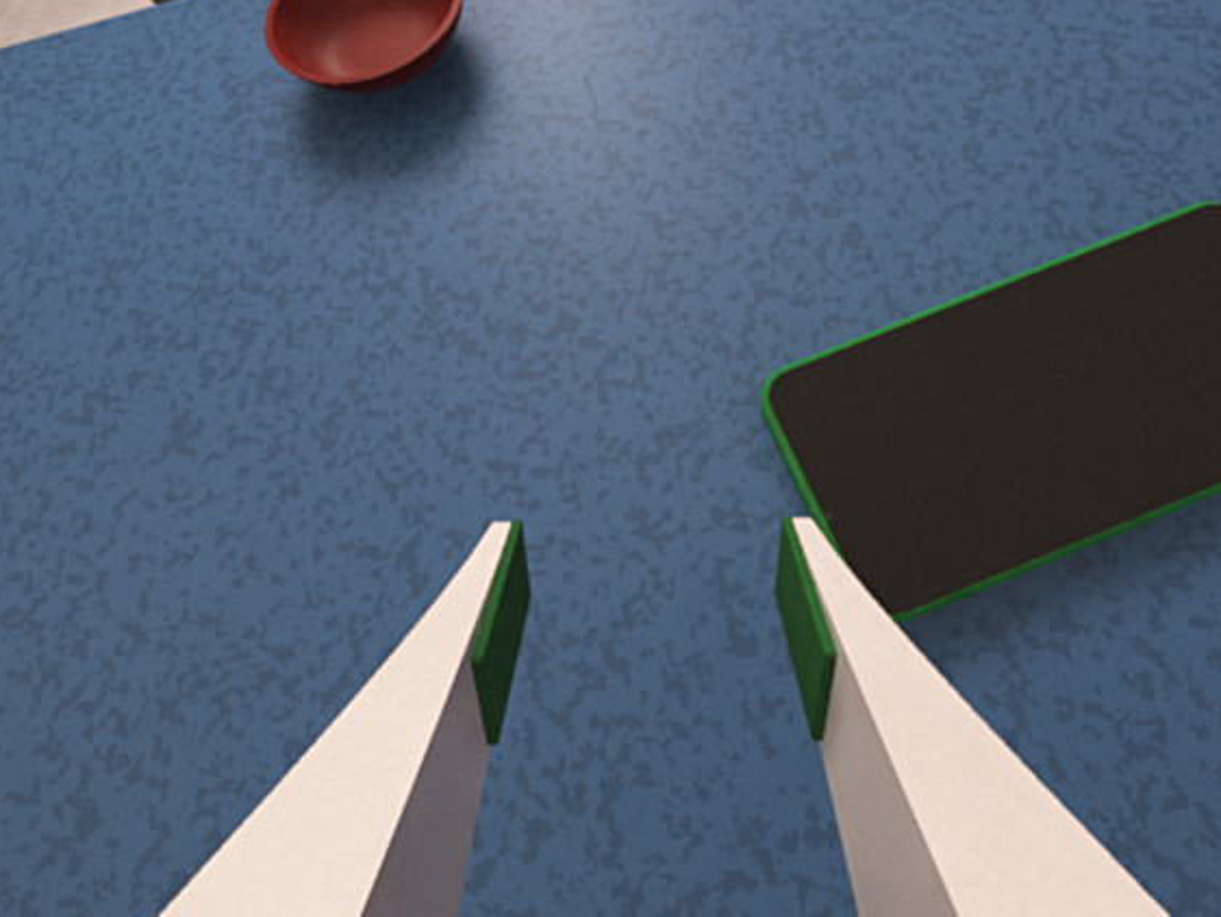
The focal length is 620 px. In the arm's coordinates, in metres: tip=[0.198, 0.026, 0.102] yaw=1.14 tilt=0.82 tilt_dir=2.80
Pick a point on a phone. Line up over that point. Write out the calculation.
Phone: at (1061, 407)
Going straight down, the gripper lands at: (678, 582)
Error right in the picture ≈ 0.106 m
Error up in the picture ≈ 0.043 m
Picture right, in the arm's axes = (cos(yaw), sin(yaw)) = (cos(1.14), sin(1.14)) = (0.418, 0.909)
Picture up, in the arm's axes = (-sin(yaw), cos(yaw)) = (-0.909, 0.418)
Move = error right * picture right + error up * picture up = 0.106 * (0.418, 0.909) + 0.043 * (-0.909, 0.418) = (0.005, 0.114) m
Goal = tip + move = (0.198, 0.026) + (0.005, 0.114) = (0.203, 0.140) m
Length of the move = sqrt(0.005^2 + 0.114^2) = 0.114 m
Already lined up (within 0.02 m)? 0.114 >= 0.02, so no
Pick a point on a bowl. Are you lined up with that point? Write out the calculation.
Bowl: at (366, 11)
Going straight down, the gripper lands at: (678, 582)
Error right in the picture ≈ -0.122 m
Error up in the picture ≈ 0.230 m
Picture right, in the arm's axes = (cos(yaw), sin(yaw)) = (cos(1.14), sin(1.14)) = (0.418, 0.909)
Picture up, in the arm's axes = (-sin(yaw), cos(yaw)) = (-0.909, 0.418)
Move = error right * picture right + error up * picture up = -0.122 * (0.418, 0.909) + 0.230 * (-0.909, 0.418) = (-0.260, -0.015) m
Goal = tip + move = (0.198, 0.026) + (-0.260, -0.015) = (-0.062, 0.011) m
Length of the move = sqrt((-0.260)^2 + (-0.015)^2) = 0.260 m
Lined up (within 0.02 m)? 0.260 >= 0.02, so no
